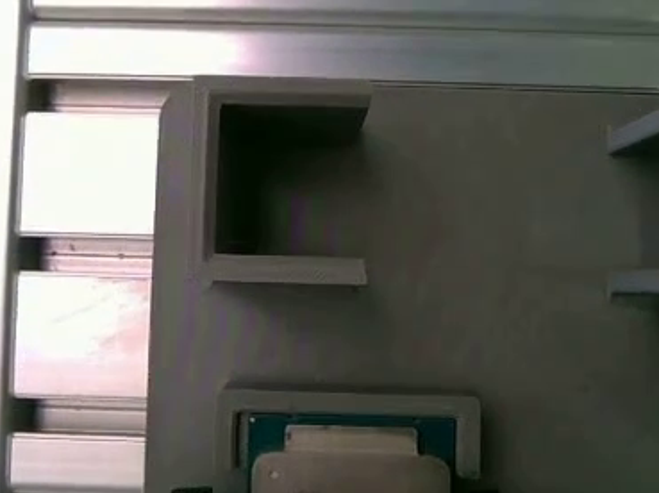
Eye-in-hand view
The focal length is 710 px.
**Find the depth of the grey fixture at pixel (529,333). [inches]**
6.7 in

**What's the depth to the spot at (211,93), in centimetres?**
13.0 cm

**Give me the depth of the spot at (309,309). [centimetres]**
16.8 cm

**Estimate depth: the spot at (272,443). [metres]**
0.154 m

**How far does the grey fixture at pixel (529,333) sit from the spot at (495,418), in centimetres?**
2.2 cm

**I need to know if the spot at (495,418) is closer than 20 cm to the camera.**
yep

